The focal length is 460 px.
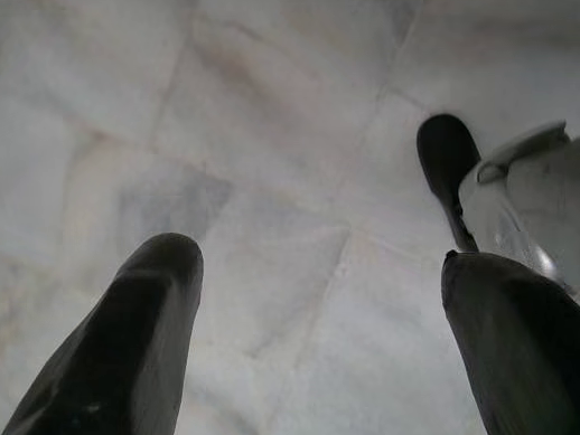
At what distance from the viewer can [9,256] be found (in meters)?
0.770

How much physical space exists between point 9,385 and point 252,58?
0.724m

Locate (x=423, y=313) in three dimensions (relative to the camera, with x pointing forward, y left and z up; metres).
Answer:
(0.646, -0.188, -0.137)

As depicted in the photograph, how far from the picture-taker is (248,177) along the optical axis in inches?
25.76

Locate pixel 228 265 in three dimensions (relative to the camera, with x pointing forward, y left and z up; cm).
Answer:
(68.2, 9.3, -7.3)

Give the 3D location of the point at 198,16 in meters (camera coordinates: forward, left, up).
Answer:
(0.626, 0.129, 0.282)

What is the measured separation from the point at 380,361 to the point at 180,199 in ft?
1.249

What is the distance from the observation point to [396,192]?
62.3cm

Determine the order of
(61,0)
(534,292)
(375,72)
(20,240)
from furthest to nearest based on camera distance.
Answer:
(20,240)
(61,0)
(375,72)
(534,292)

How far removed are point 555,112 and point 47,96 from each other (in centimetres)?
73.1

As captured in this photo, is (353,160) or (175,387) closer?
(175,387)

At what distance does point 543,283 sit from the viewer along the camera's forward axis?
0.255 ft

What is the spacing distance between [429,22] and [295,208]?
0.988 ft

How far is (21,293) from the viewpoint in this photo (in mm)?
776

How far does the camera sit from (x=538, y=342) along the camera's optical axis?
0.068m

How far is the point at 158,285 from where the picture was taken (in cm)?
7.2

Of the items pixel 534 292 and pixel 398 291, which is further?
pixel 398 291

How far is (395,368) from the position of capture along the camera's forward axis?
667 mm

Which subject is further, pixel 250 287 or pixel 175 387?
pixel 250 287

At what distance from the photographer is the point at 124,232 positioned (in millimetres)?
704

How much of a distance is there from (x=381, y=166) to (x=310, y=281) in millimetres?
194

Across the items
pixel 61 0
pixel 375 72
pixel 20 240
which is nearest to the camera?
pixel 375 72

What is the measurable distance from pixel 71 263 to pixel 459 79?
0.652 meters
